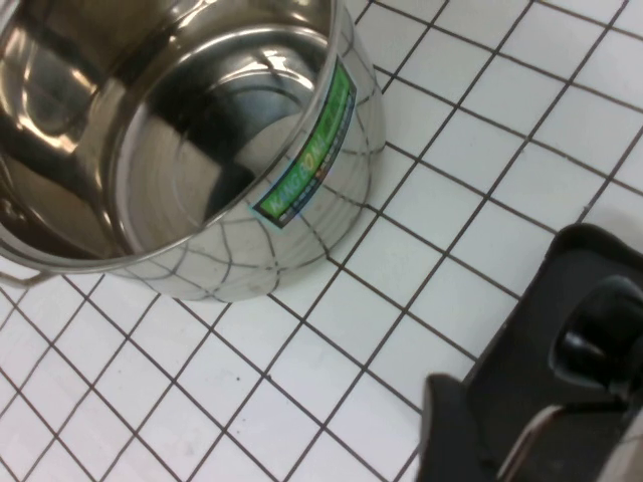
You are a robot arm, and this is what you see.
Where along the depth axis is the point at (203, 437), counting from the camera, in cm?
37.6 centimeters
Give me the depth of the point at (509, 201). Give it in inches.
13.9 inches
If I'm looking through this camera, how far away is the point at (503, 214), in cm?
35.2 centimeters
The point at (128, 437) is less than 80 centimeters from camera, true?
Yes
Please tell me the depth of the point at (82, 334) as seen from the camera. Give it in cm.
43.4 centimeters
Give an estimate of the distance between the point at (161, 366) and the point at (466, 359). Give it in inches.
7.8 inches
